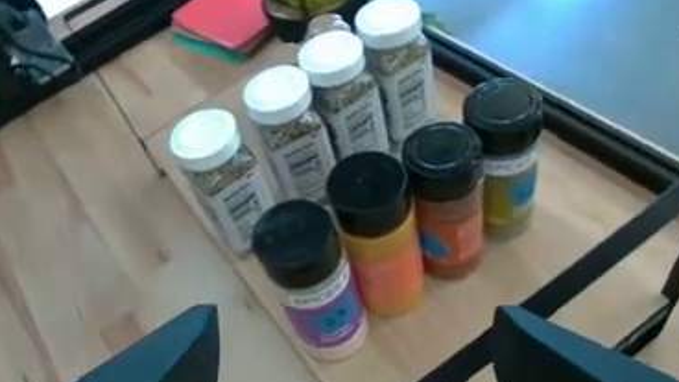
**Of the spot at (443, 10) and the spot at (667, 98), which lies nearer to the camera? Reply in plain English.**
Between the spot at (667, 98) and the spot at (443, 10), the nearer to the camera turns out to be the spot at (667, 98).

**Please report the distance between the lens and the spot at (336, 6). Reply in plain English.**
Relative to the camera, the spot at (336, 6) sits at a depth of 62.5 centimetres.

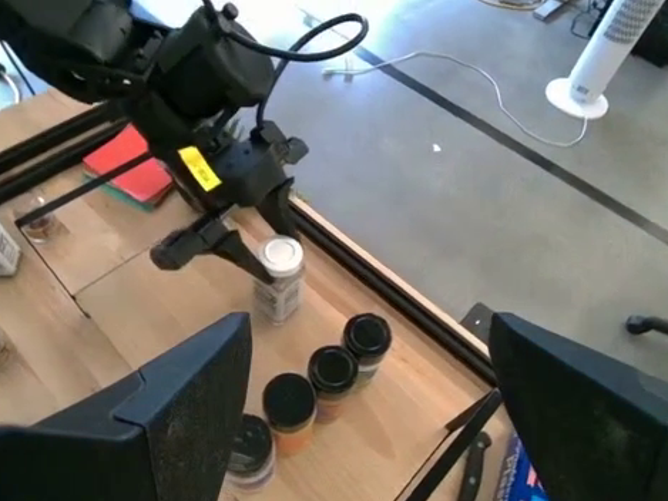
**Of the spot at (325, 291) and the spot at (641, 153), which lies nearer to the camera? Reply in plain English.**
Between the spot at (641, 153) and the spot at (325, 291), the nearer to the camera turns out to be the spot at (325, 291).

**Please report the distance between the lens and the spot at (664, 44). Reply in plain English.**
Relative to the camera, the spot at (664, 44) sits at a depth of 246.3 centimetres.

